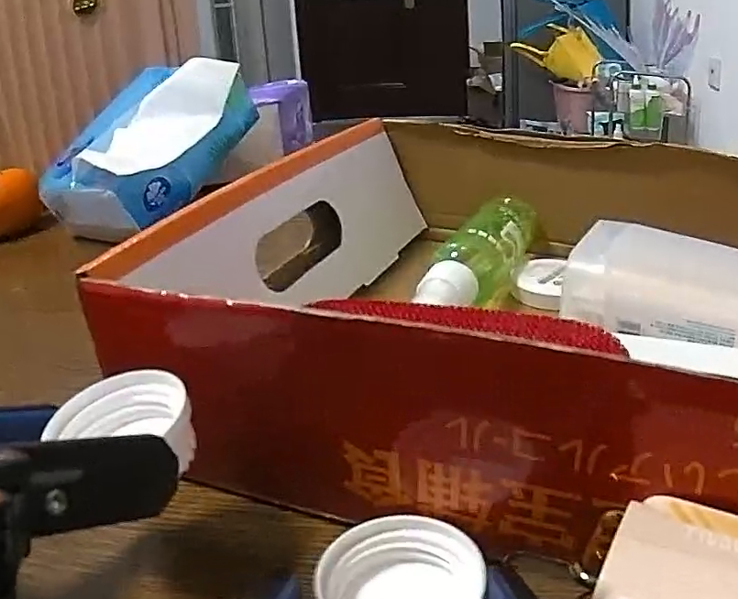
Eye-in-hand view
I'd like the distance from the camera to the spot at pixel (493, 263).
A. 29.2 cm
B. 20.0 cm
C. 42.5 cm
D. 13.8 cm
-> A. 29.2 cm
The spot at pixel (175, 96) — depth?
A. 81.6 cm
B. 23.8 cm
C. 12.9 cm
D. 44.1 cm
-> D. 44.1 cm
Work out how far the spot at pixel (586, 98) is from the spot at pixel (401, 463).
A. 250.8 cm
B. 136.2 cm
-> A. 250.8 cm
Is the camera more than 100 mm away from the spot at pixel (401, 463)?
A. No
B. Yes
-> B. Yes
